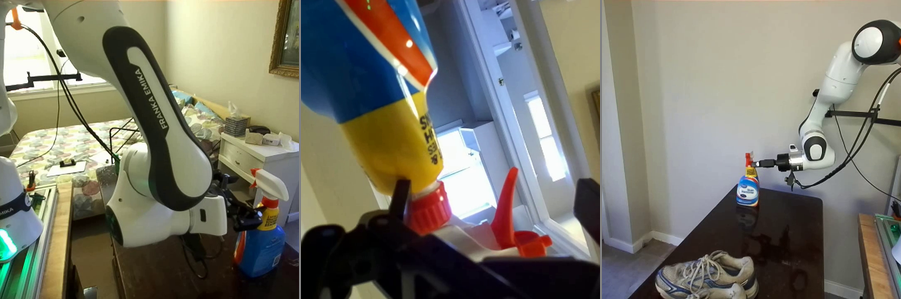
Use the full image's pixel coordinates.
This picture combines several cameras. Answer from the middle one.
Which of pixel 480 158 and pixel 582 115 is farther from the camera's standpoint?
pixel 480 158

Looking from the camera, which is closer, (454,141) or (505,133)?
(505,133)

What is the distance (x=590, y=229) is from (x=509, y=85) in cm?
248.6

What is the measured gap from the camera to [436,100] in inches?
113.81

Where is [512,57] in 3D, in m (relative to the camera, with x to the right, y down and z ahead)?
(0.504, -0.745, 2.497)

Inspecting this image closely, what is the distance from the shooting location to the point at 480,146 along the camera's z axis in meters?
2.313

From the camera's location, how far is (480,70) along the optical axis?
225.6 cm

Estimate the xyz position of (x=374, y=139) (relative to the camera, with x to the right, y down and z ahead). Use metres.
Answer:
(-0.036, -0.005, 0.140)

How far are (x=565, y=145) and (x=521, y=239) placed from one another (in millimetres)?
1274

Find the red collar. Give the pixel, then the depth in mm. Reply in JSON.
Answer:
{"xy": [431, 208], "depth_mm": 165}

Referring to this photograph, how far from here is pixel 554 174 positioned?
2.641 metres

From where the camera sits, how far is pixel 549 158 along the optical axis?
2.626 meters

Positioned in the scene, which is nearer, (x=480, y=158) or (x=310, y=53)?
(x=310, y=53)

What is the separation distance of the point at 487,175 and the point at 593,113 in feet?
3.986

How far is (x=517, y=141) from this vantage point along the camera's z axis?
2.213 meters

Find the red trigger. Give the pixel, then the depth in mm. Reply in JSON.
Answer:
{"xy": [505, 211], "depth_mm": 184}

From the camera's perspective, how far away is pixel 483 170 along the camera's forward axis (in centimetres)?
240.3

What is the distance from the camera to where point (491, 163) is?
2333 millimetres

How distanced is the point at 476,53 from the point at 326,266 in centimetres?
227.1
